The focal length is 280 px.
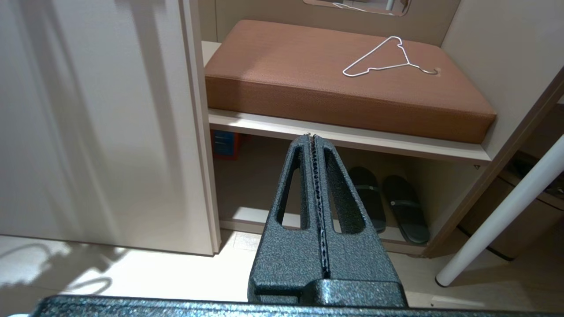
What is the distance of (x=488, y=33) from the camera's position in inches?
28.19

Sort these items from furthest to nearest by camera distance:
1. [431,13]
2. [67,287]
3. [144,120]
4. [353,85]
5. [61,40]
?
[431,13] → [67,287] → [353,85] → [144,120] → [61,40]

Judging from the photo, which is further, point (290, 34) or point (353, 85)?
point (290, 34)

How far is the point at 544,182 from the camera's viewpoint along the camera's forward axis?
1.883 feet

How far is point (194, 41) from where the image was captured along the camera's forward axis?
463 millimetres

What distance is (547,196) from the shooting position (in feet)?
2.52

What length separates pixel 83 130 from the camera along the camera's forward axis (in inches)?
22.90

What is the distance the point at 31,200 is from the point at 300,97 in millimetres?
747

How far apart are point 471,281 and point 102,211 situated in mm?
1123

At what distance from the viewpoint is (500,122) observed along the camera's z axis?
633mm

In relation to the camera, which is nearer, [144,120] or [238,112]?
[144,120]

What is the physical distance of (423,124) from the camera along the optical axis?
2.177ft

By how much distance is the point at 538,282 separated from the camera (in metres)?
0.91

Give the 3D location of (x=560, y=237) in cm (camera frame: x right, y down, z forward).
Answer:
(104.8, 29.5, 105.1)

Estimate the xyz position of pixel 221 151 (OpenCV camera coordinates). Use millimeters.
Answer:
(-228, -29, 1103)

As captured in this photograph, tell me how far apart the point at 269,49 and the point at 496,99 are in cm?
56.9

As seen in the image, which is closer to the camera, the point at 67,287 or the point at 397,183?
the point at 67,287

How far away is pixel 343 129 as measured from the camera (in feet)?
2.25

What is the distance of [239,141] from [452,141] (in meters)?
0.71

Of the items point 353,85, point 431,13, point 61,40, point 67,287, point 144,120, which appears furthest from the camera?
point 431,13

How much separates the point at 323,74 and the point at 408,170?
0.60 metres

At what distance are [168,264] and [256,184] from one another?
14.90 inches

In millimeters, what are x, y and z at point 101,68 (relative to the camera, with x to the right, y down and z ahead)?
(-308, -157, 490)
